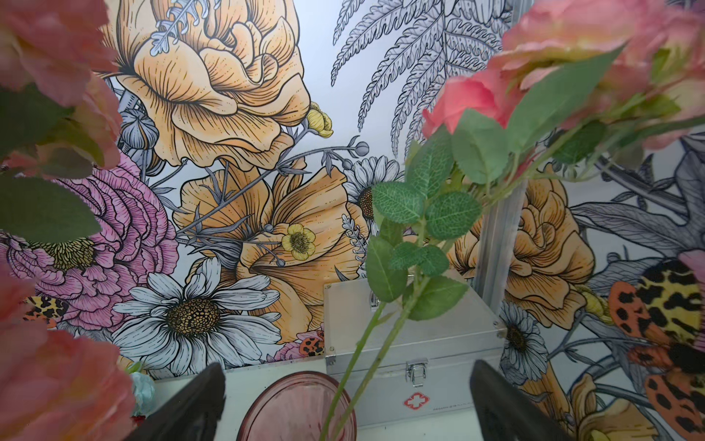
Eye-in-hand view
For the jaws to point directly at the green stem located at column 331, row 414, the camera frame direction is down.
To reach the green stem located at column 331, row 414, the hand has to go left.
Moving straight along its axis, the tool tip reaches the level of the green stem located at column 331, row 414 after 6.0 centimetres.
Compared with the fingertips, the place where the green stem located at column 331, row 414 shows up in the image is lower.
